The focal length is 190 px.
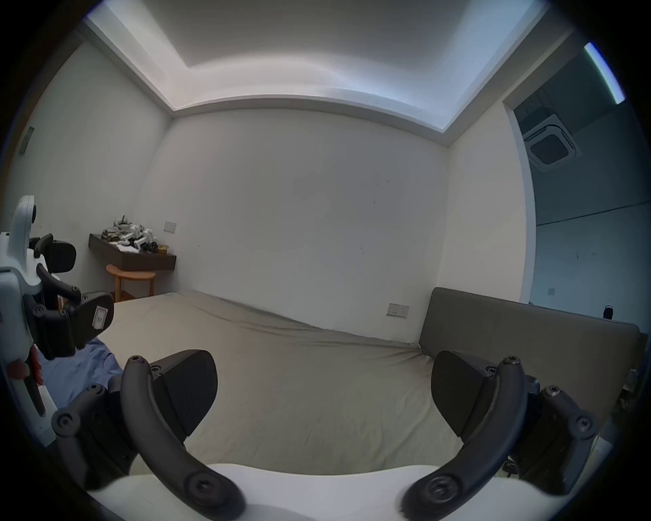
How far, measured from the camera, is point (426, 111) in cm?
130.4

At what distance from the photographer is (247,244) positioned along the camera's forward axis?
1448mm

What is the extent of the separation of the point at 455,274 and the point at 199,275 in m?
2.07

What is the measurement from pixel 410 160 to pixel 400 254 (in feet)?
2.76

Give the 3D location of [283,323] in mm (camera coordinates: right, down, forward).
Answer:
(-301, 447, 1315)

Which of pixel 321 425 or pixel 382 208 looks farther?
pixel 382 208

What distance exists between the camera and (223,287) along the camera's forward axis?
4.751ft

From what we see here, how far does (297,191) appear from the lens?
144.8 cm

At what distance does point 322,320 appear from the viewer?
1.43m

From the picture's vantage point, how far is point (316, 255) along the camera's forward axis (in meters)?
1.44

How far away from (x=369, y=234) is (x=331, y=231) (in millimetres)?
288

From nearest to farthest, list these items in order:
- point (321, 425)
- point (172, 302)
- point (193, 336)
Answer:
point (321, 425), point (193, 336), point (172, 302)

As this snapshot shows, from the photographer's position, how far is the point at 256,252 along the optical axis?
144.6 centimetres

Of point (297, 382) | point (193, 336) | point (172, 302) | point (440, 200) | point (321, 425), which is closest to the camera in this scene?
point (321, 425)

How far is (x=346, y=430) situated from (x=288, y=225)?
132.7 centimetres

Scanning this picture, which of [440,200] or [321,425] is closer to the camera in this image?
[321,425]

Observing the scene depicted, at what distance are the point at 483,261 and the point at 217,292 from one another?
1.98 m

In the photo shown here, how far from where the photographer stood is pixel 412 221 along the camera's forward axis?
4.704 feet

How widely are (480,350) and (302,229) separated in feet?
4.61

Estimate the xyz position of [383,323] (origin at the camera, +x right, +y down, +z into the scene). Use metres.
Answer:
(0.454, 0.493, 1.423)

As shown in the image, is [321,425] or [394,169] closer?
[321,425]

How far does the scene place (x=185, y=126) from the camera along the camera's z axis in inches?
58.72

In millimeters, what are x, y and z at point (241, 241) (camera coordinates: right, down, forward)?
(-677, -156, 1450)
